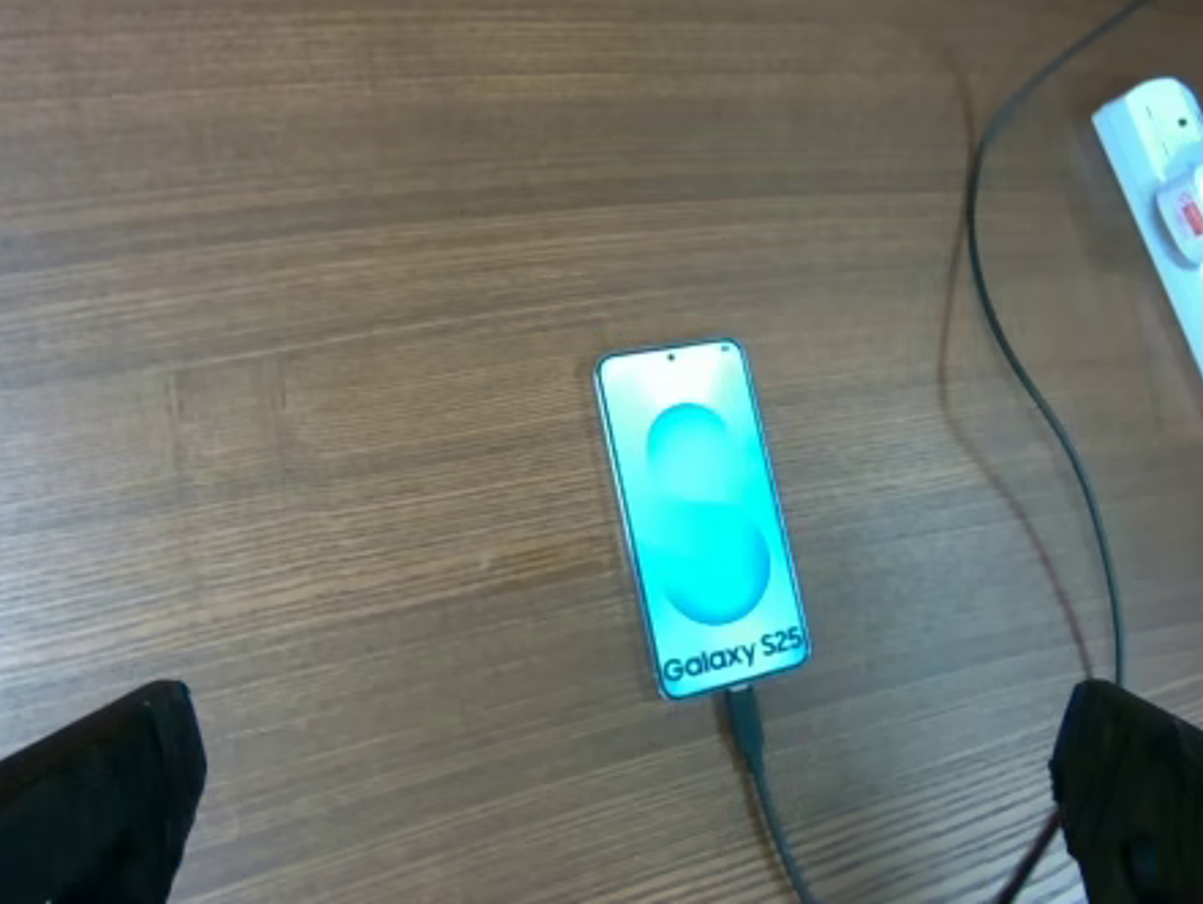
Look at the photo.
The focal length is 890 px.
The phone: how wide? 7.0 cm
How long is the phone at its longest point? 14.4 cm
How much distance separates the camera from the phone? 37.7 cm
